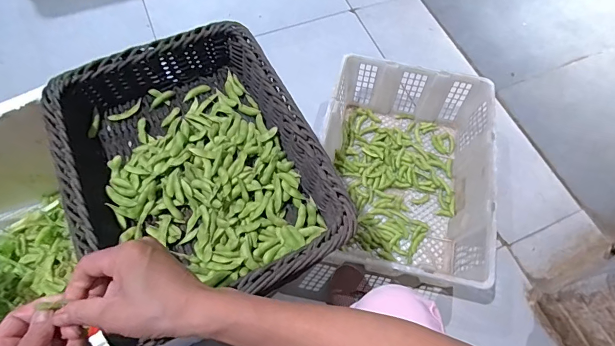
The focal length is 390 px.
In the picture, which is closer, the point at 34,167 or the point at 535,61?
the point at 34,167

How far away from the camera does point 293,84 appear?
1.027 meters

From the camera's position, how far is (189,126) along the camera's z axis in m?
0.589

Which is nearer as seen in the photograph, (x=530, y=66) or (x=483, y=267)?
(x=483, y=267)

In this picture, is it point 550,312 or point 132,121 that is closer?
point 132,121

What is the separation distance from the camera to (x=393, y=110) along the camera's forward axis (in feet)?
3.266

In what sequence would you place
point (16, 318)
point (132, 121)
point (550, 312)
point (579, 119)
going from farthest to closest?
point (579, 119), point (550, 312), point (132, 121), point (16, 318)

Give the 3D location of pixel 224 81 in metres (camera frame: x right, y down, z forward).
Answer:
(-0.135, -0.152, 0.643)

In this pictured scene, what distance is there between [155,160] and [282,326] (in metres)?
0.339

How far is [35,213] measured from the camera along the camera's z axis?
786 mm

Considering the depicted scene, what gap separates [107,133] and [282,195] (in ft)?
0.926

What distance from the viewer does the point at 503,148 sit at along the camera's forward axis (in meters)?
0.951

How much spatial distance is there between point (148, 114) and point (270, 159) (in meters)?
0.216

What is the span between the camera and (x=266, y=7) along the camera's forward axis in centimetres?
119.7

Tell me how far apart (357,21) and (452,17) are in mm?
300

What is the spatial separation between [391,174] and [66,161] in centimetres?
65.3

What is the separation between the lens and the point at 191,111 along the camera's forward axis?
61.2 cm

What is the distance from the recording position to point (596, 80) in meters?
1.065

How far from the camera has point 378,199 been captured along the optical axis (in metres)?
0.896

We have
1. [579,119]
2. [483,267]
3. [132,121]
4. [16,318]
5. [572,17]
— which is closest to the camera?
[16,318]

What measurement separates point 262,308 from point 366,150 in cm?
68.4

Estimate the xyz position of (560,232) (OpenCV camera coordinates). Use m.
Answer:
(0.587, 0.136, 0.864)

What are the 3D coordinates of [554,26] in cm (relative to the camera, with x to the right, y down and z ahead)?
(76.6, -45.4, 114.1)
